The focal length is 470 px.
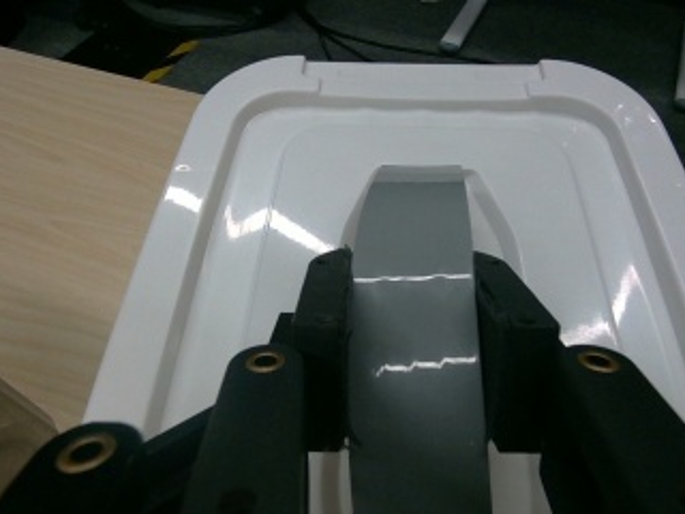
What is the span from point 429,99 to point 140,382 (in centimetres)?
13.2

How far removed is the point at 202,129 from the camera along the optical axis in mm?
167

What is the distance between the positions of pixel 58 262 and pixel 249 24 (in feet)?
5.271

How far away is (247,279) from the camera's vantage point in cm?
12.9

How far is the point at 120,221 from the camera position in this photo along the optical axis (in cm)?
35.0

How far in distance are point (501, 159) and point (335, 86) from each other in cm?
6.8

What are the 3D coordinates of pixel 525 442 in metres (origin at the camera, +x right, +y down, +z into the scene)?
(0.030, 0.031, 0.076)

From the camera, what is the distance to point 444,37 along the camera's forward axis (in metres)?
1.558

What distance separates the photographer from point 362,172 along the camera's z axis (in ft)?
0.520

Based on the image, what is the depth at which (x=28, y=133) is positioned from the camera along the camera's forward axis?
1.355 ft

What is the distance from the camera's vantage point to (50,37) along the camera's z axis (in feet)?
5.439

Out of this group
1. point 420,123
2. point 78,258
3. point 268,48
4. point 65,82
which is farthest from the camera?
point 268,48

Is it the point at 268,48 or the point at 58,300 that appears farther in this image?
the point at 268,48

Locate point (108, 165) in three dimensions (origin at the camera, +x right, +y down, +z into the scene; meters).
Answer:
(-0.190, -0.074, 0.385)

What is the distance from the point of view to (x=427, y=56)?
1.551 metres

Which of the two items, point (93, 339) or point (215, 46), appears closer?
point (93, 339)

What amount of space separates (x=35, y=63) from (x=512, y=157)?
51.0 cm
